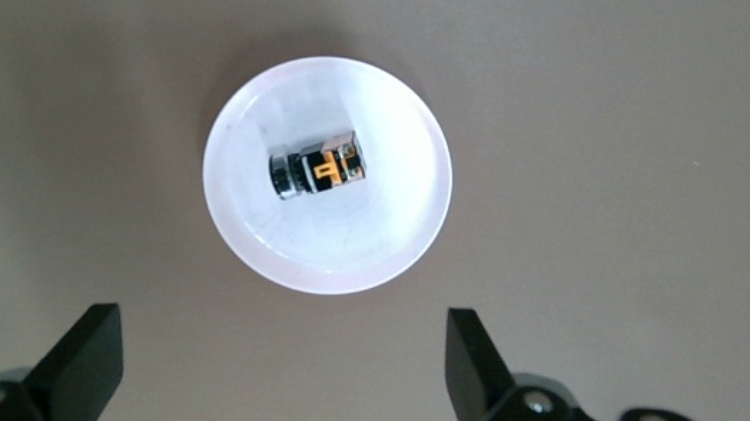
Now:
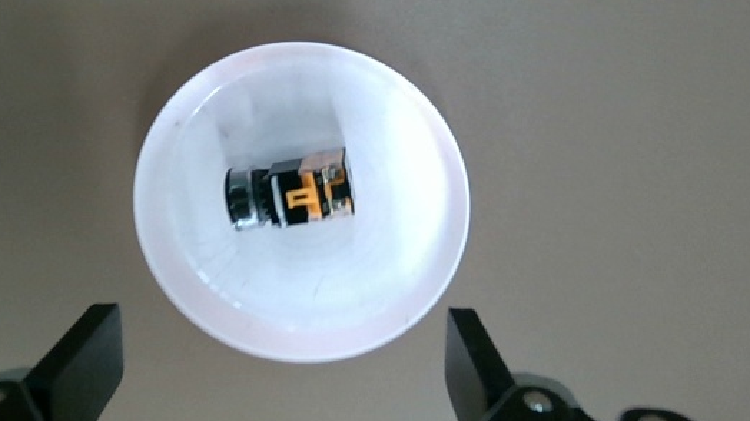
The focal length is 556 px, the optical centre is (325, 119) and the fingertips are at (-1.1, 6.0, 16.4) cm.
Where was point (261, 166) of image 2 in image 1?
[293, 151]
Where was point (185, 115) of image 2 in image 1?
[233, 120]
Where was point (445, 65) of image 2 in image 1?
[423, 62]
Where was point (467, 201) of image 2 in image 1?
[449, 161]
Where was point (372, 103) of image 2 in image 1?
[371, 96]
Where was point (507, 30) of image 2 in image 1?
[466, 31]
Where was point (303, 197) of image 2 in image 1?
[326, 169]
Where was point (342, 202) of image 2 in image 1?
[355, 170]
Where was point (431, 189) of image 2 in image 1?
[423, 156]
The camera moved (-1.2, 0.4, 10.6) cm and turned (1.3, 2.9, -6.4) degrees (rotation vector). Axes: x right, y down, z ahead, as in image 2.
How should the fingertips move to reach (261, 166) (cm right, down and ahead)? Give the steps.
Match in image 1: (293, 151)
Lens distortion: small
Corrected for the turn = (293, 151) rotated by (-1.3, -2.9, 6.4) degrees = (261, 158)
Shift in y = 158 − 166 = -8 px, too small to triangulate
Depth by eye ≈ 31.6 cm
Right of the camera = (x − centre x) × depth / focal length = (261 − 325) × 31.6 / 556 = -3.6 cm
Down from the camera = (y − centre y) × depth / focal length = (166 − 119) × 31.6 / 556 = 2.7 cm
From the fingertips = (right, down, depth) − fingertips = (-3.6, 2.7, 31.6) − (-1.1, 6.0, 16.4) = (-2.5, -3.3, 15.2) cm
If I closed now, would that point be between the fingertips? no
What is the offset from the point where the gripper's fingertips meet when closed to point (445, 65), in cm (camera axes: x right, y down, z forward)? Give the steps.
Match in image 1: (423, 62)
Lens distortion: small
Corrected for the turn = (423, 62) rotated by (-1.3, -2.9, 6.4) degrees = (399, 85)
Shift in x = 399 − 445 = -46 px
Pixels from centre = 399 − 325 = 74 px
Depth = (focal length × move right − pixels from centre × move ahead) / shift = (556 × (-1.2) − 74 × 10.6) / (-46) = (-667.2 − 784.4) / (-46) = -1451.6 / (-46) = 31.6 cm
Right of the camera = (x − centre x) × depth / focal length = (445 − 325) × 31.6 / 556 = 6.8 cm
Down from the camera = (y − centre y) × depth / focal length = (65 − 119) × 31.6 / 556 = -3.1 cm
From the fingertips = (right, down, depth) − fingertips = (6.8, -3.1, 31.6) − (-1.1, 6.0, 16.4) = (7.9, -9.1, 15.2) cm
If I closed now, would that point be between the fingertips? no
